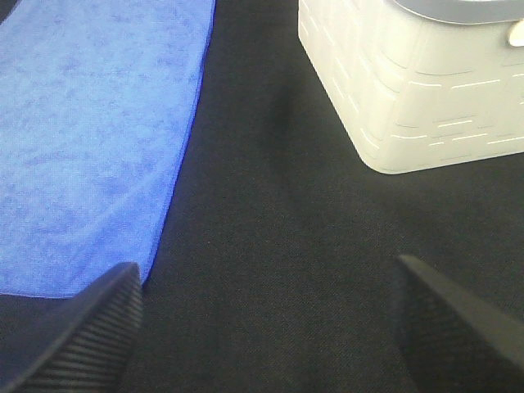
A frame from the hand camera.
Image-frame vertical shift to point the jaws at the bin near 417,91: up
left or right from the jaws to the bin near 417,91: right
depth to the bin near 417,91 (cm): 33.9
